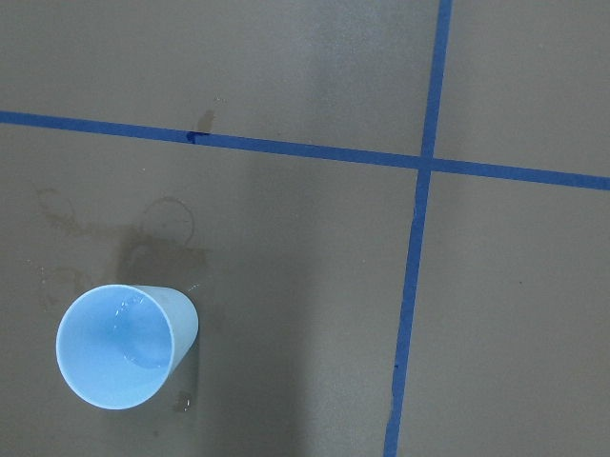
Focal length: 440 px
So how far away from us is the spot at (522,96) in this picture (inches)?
Approximately 13 in.
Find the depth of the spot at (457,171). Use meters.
Approximately 0.34 m.
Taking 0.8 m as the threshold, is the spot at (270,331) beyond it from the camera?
No.
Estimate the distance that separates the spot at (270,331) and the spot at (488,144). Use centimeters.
Approximately 23 cm.
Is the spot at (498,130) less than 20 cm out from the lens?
No.
